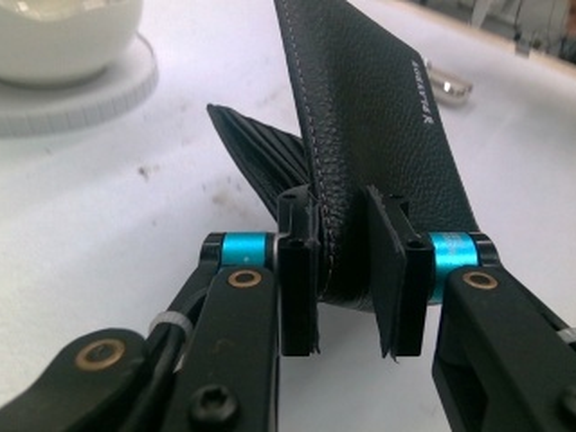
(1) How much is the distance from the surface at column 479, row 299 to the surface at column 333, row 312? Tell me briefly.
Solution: Around 13.0 cm, point to point.
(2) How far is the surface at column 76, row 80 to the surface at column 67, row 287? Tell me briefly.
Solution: Close to 15.4 cm.
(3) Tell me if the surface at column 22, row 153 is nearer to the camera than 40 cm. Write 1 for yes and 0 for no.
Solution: 1
